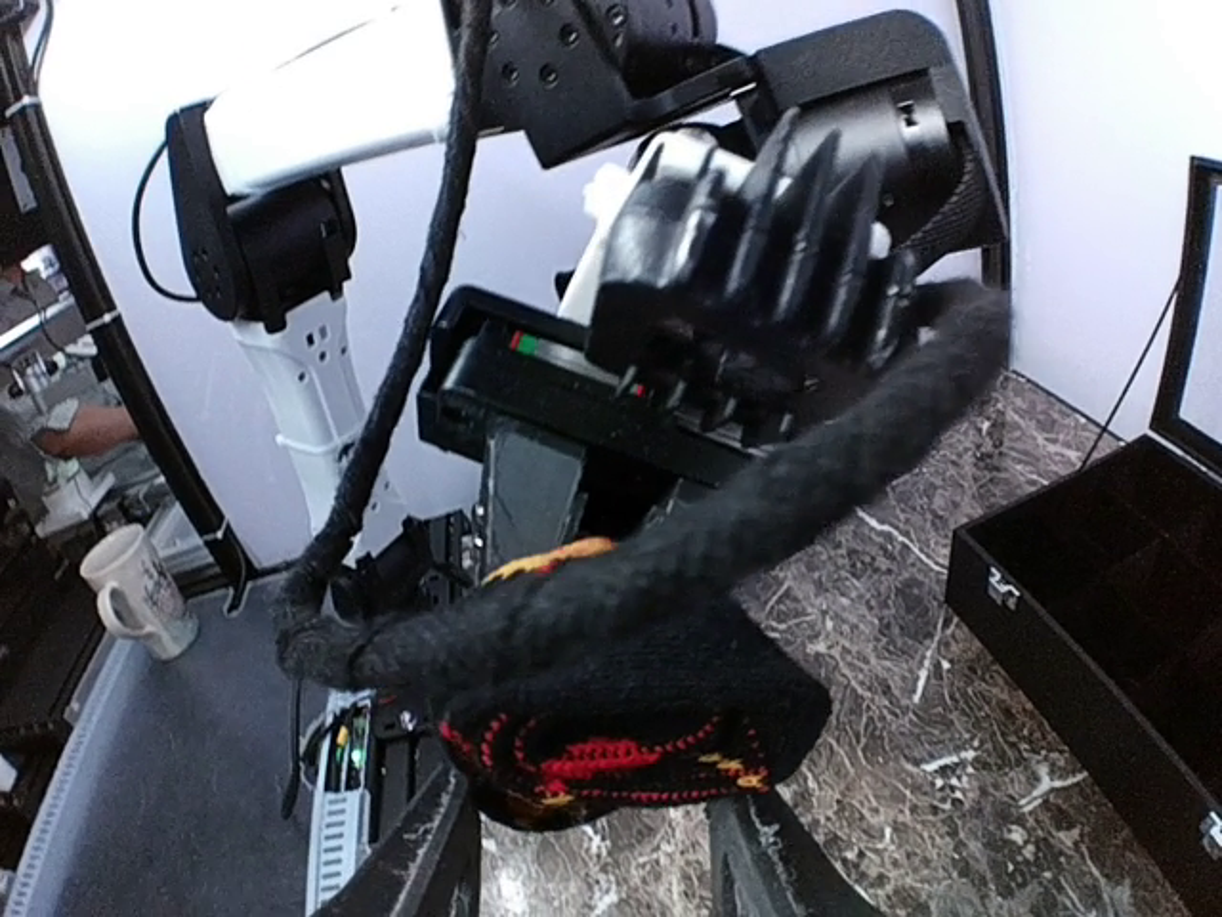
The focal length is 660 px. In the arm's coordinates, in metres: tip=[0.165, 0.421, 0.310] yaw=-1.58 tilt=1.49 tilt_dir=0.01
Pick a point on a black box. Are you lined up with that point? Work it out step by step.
Black box: pixel (1089, 583)
Where the gripper would land if lowered straight down: below the picture
Offset right in the picture ≈ 0.297 m
Offset up in the picture ≈ 0.215 m
Picture right, in the arm's axes = (cos(yaw), sin(yaw)) = (cos(-1.58), sin(-1.58)) = (-0.009, -1.000)
Picture up, in the arm's axes = (-sin(yaw), cos(yaw)) = (1.000, -0.009)
Move = offset right × picture right + offset up × picture up = 0.297 × (-0.009, -1.000) + 0.215 × (1.000, -0.009) = (0.212, -0.299) m
Goal = tip + move = (0.165, 0.421) + (0.212, -0.299) = (0.377, 0.122) m
Length of the move = √(0.212² + (-0.299)²) = 0.367 m
Lined up (within 0.02 m)? 0.367 ≥ 0.02, so no
